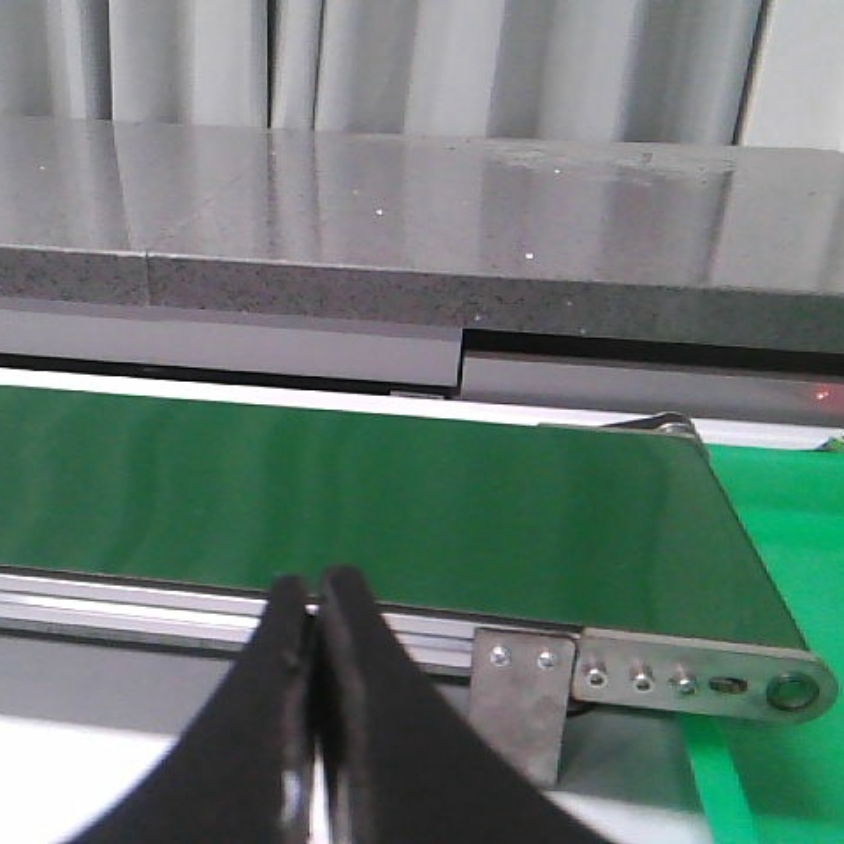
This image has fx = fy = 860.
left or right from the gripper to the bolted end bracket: right
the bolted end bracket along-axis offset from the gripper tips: 15.0 centimetres
